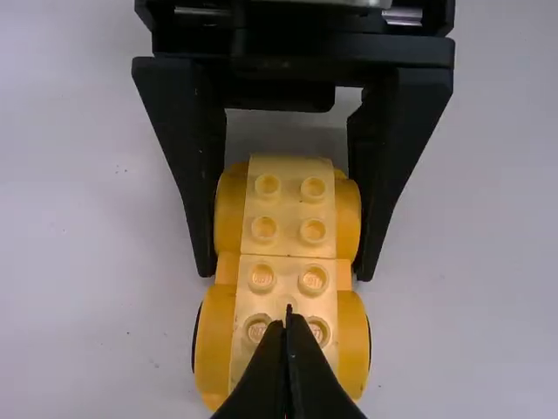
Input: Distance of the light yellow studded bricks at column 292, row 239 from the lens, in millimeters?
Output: 114 millimeters.
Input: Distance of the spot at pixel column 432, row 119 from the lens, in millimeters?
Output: 108 millimeters.
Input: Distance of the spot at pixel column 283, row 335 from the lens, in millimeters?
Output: 81 millimeters.
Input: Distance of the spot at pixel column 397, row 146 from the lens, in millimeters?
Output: 112 millimeters.
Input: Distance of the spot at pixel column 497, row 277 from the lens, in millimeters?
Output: 156 millimeters.
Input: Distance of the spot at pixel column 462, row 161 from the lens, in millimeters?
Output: 182 millimeters.
